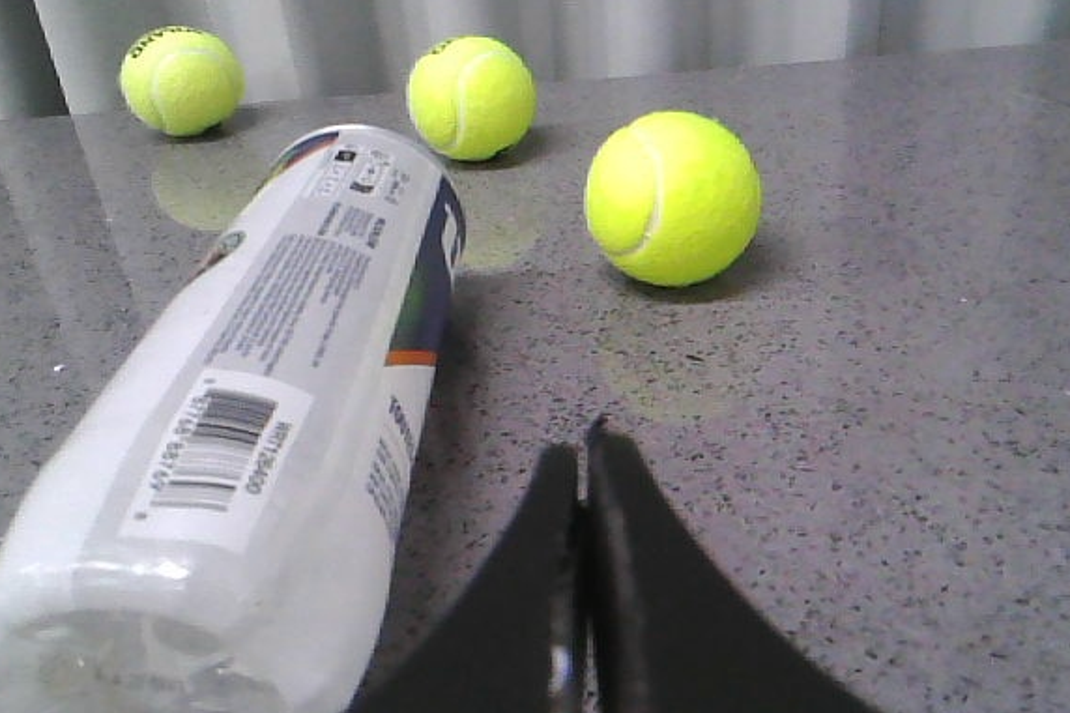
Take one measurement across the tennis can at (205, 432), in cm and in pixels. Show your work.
True size ≈ 6.5 cm
Edge pixels: (90, 408), (409, 476)
Size in pixels = √((409 - 90)² + (476 - 408)²) = 326 px
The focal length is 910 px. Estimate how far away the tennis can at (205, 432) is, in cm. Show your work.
Depth = focal length · true size / size in pixels = 910 · 6.5 / 326 = 18.1 cm
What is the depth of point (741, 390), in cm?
28.6
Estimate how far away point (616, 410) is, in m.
0.281
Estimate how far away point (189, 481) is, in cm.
16.0
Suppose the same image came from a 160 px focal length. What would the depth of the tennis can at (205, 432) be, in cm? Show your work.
Depth = focal length · true size / size in pixels = 160 · 6.5 / 326 = 3.2 cm
